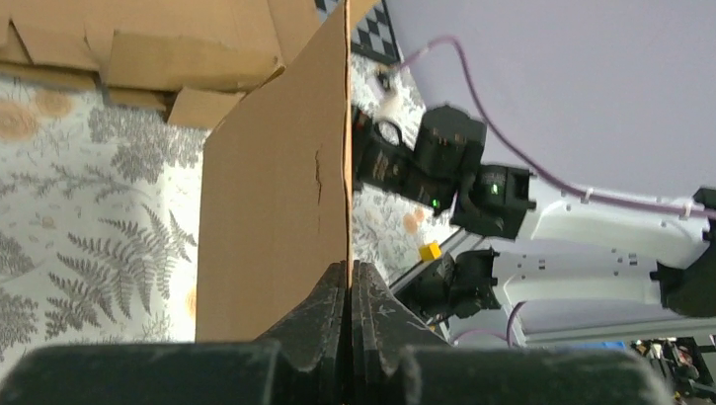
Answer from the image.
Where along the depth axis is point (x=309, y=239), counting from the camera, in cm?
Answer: 15.8 cm
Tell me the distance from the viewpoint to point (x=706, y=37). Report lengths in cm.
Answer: 64.8 cm
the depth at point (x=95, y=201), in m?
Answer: 0.399 m
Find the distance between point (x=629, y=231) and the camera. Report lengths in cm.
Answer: 44.1 cm
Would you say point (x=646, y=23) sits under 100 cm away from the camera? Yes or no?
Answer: yes
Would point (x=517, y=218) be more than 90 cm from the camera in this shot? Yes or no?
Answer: no
